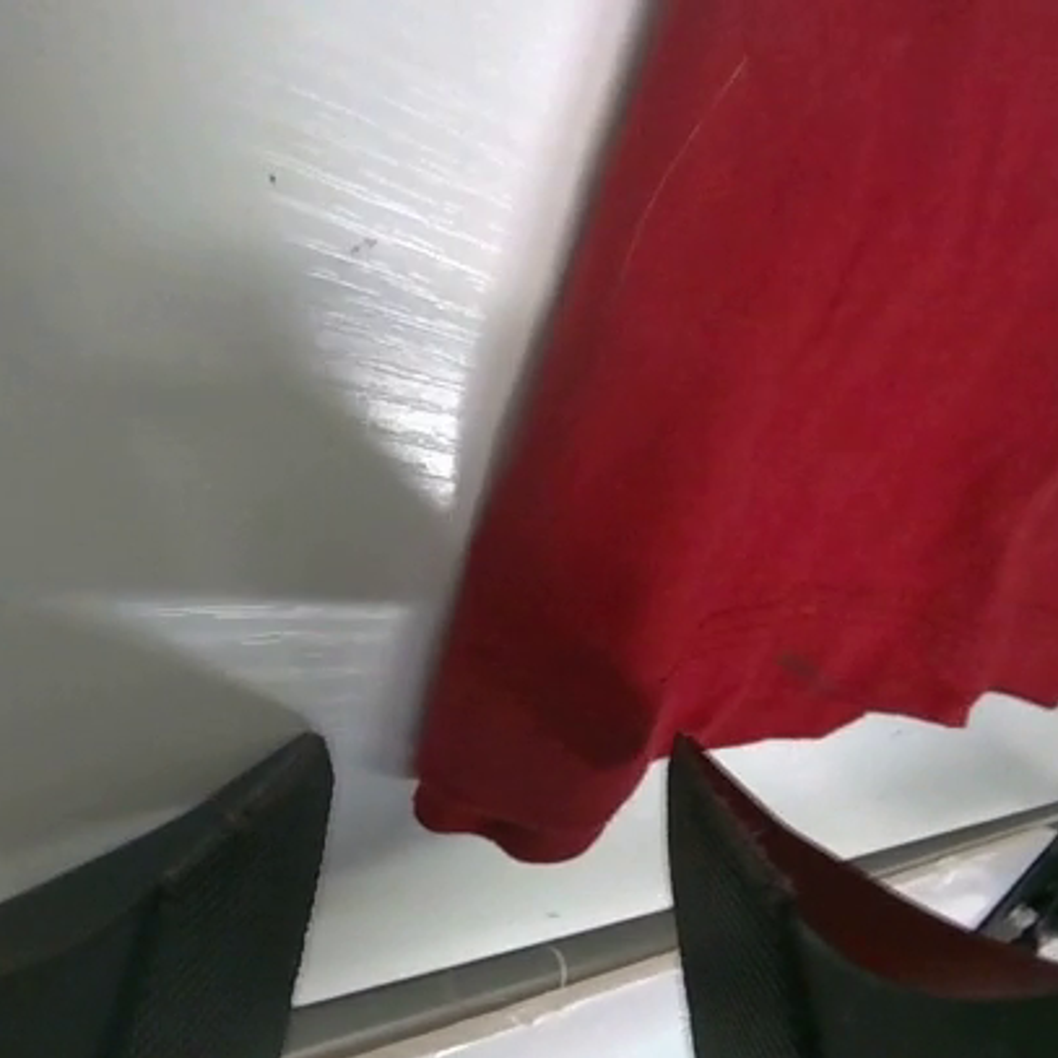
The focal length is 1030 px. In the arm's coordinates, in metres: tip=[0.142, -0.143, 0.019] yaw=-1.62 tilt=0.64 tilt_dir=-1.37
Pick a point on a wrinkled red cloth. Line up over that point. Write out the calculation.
Wrinkled red cloth: at (939, 279)
Spot straight below the gripper: (450, 702)
Gap right in the picture ≈ 0.093 m
Gap up in the picture ≈ 0.047 m
Picture right, in the arm's axes = (cos(yaw), sin(yaw)) = (cos(-1.62), sin(-1.62)) = (-0.049, -0.999)
Picture up, in the arm's axes = (-sin(yaw), cos(yaw)) = (0.999, -0.049)
Move = gap right * picture right + gap up * picture up = 0.093 * (-0.049, -0.999) + 0.047 * (0.999, -0.049) = (0.042, -0.095) m
Target = tip + move = (0.142, -0.143) + (0.042, -0.095) = (0.184, -0.238) m
Length of the move = sqrt(0.042^2 + (-0.095)^2) = 0.104 m
Lined up to begin with (within 0.02 m)? 0.104 >= 0.02, so no
